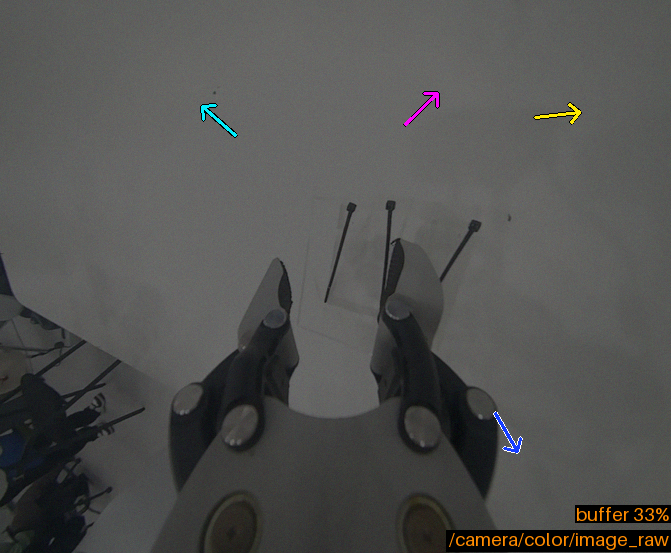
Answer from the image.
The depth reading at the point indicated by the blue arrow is 18 centimetres.
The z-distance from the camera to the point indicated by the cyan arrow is 20 centimetres.
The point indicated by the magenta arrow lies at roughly 14 centimetres from the camera.
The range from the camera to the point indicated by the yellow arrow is 12 centimetres.
